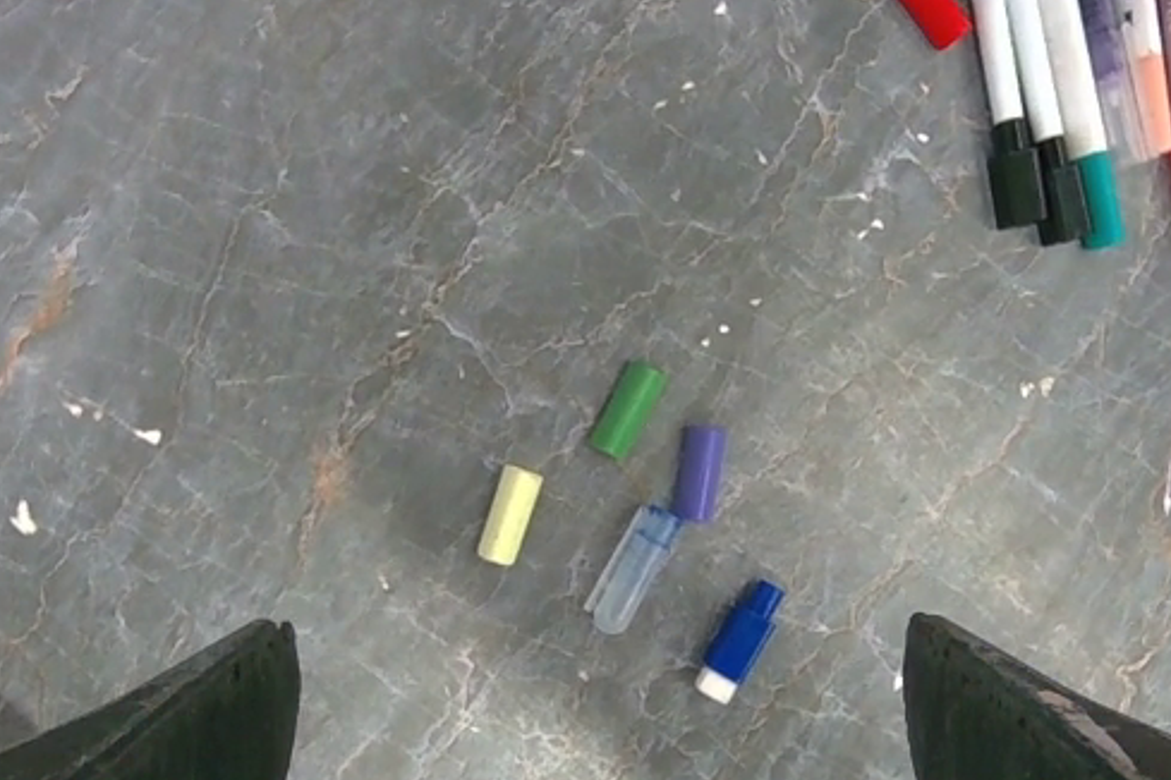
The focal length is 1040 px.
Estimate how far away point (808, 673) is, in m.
0.347
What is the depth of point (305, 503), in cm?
33.0
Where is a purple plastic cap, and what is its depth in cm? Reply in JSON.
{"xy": [702, 443], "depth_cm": 32.9}
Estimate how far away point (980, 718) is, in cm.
11.5
